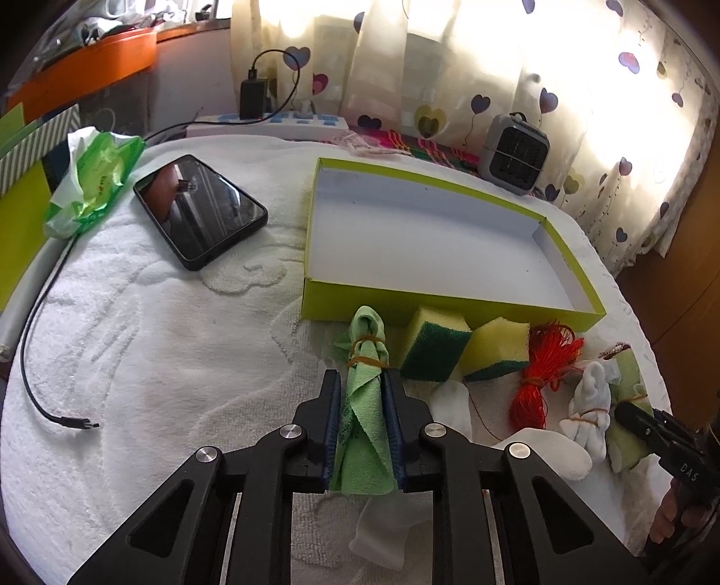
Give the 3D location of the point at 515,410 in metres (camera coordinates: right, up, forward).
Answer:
(0.099, -0.066, 0.147)

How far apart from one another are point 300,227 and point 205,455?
0.592 ft

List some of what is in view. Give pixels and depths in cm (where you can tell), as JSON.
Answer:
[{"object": "green wipes pack", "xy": [96, 176]}, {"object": "small grey heater", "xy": [515, 155], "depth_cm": 35.9}, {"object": "lime-green tray", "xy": [450, 306], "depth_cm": 15.2}, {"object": "power strip", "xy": [269, 126], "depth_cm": 32.8}, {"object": "black phone", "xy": [200, 209], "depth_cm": 18.6}, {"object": "loose cable", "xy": [23, 351]}]

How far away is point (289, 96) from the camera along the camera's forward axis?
35.7 cm

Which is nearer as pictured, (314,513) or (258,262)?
(314,513)

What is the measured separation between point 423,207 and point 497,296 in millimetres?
115

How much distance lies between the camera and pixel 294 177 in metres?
0.250

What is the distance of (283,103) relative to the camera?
1.207 ft

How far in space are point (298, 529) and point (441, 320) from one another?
0.124 meters

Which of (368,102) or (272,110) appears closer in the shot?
(272,110)

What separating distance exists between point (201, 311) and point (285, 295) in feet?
0.181

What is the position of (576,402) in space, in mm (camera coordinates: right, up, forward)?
(153, -68, 142)

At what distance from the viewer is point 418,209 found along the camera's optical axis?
25.6cm

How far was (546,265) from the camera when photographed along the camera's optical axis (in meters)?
0.262

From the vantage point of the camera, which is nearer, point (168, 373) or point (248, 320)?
point (168, 373)

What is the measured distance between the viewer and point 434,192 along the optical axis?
253 millimetres

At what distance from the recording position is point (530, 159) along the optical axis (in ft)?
1.169

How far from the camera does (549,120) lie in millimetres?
405
